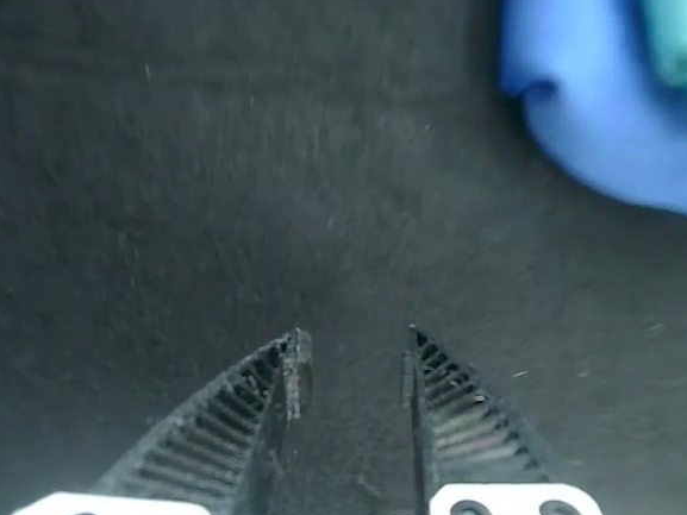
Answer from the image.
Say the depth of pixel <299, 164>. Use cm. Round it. around 17 cm
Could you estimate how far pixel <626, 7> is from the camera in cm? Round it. around 15 cm
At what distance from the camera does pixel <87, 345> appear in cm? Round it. around 16 cm
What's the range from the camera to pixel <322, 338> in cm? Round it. around 16 cm
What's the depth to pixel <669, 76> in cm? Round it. around 14 cm
